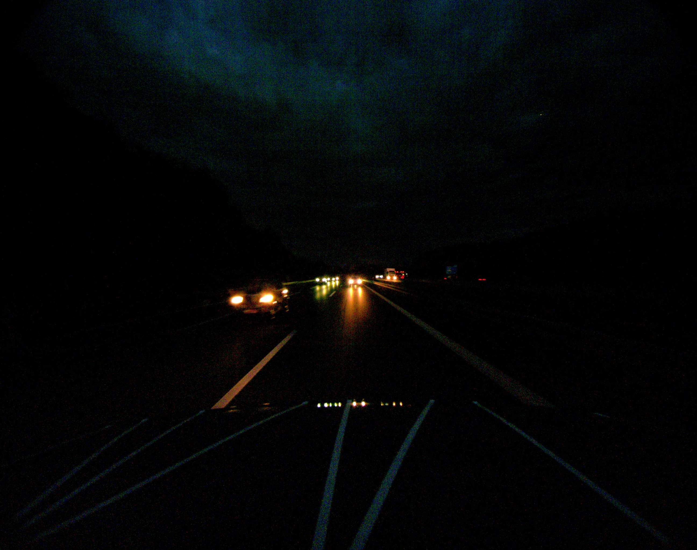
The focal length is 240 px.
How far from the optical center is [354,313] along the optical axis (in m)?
10.5

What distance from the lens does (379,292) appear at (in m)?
21.6

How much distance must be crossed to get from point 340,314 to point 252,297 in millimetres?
3564

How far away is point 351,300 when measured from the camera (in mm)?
15900

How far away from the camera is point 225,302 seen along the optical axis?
1707cm

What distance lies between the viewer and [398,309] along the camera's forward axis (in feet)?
37.4

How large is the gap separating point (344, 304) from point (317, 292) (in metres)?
11.9

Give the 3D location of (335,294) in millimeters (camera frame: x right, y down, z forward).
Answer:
(-1229, 1439, 21228)

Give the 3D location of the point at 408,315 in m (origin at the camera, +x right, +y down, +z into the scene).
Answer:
(2.33, 1.50, 9.79)

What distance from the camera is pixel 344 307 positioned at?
498 inches

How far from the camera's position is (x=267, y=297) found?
347 inches

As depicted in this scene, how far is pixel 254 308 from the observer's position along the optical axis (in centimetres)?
852

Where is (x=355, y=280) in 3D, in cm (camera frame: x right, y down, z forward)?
(88, 49, 3965)

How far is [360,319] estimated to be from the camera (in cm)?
915
